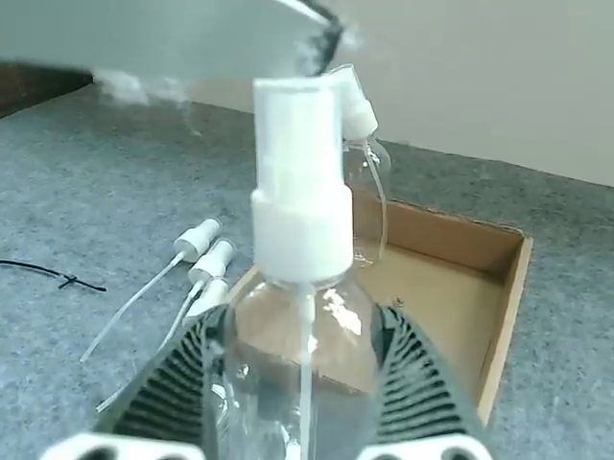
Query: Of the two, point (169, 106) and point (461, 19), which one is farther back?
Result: Point (169, 106)
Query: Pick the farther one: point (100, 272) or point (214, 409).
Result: Point (100, 272)
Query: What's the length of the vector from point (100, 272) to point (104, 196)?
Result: 115 mm
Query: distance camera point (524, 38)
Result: 367 mm
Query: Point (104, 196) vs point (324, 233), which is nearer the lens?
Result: Point (324, 233)
